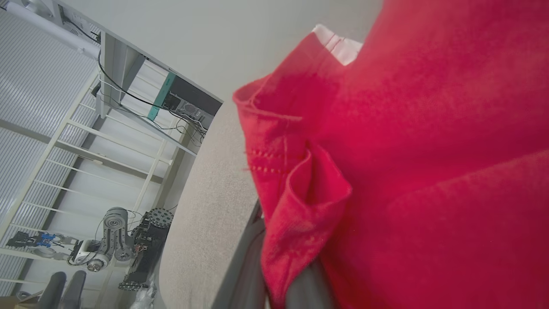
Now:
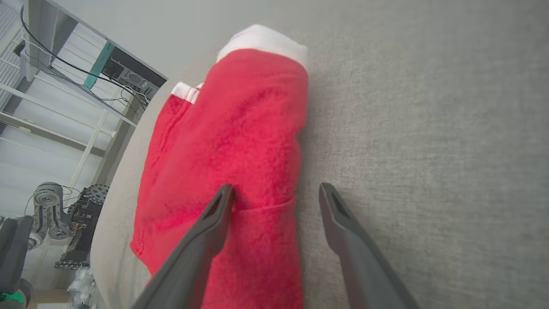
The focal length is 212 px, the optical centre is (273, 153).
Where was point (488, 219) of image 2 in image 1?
out of view
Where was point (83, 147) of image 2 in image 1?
[145, 176]
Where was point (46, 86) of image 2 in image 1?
[115, 124]
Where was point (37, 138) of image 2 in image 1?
[108, 168]
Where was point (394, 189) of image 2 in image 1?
out of view
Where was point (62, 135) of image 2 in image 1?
[128, 165]
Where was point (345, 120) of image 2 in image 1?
out of view
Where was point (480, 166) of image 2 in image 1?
out of view
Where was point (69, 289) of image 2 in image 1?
out of view
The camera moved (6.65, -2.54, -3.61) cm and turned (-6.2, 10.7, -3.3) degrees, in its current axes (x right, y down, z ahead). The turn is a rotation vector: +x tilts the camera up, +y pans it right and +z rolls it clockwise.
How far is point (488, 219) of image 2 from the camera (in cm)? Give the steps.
Match in image 1: out of view, so can't triangulate
Depth by eye ≈ 8.1 cm
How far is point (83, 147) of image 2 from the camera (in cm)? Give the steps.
Match in image 1: (145, 176)
Lens distortion: small
With the camera's turn undone = (145, 176) rotated by (6.2, -10.7, 3.3) degrees = (83, 145)
Disparity in y = 145 − 147 = -2 px, too small to triangulate
Depth by eye ≈ 171.6 cm
